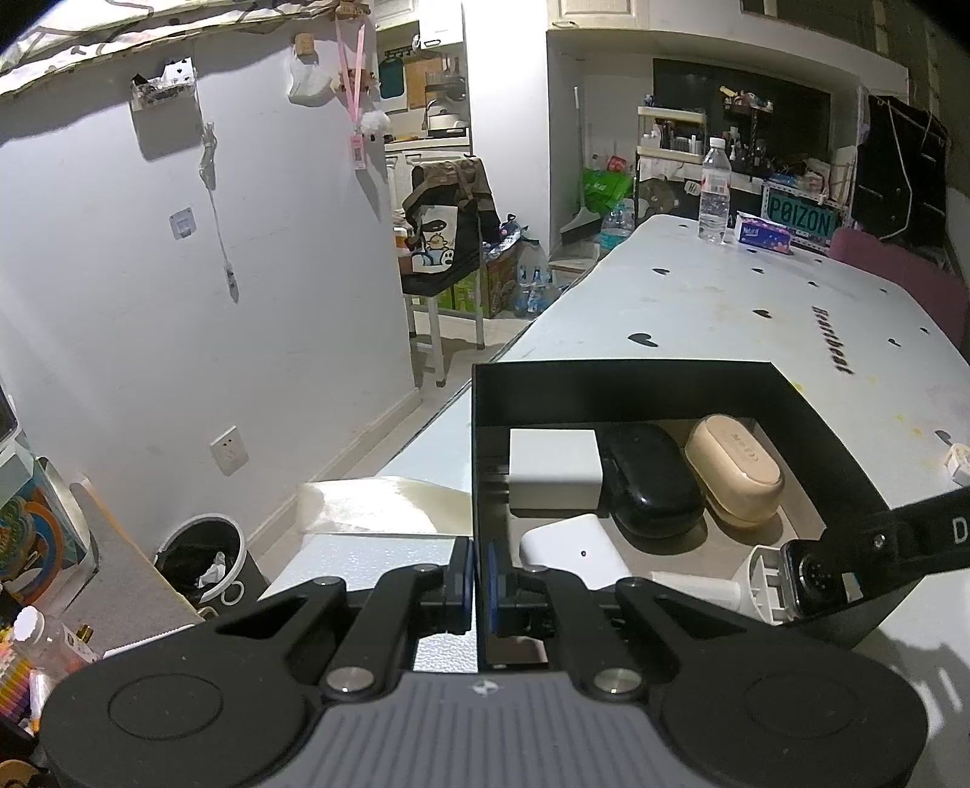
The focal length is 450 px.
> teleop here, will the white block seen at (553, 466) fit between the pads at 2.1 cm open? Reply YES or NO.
NO
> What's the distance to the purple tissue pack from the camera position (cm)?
75.7 cm
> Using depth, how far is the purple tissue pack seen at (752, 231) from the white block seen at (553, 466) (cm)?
87.1 cm
